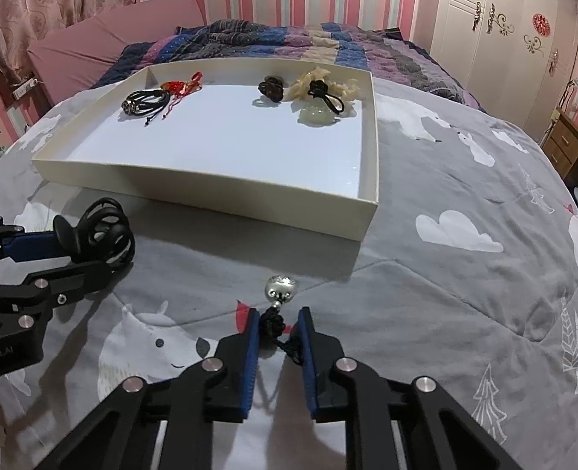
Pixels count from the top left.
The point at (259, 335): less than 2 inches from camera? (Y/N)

N.

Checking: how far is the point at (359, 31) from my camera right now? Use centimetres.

173.8 centimetres.

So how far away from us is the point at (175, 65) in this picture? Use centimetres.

30.1 centimetres.

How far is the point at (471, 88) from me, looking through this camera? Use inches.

63.7 inches.

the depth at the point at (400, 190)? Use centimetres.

18.8 centimetres.

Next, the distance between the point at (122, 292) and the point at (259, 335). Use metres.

0.086 metres.

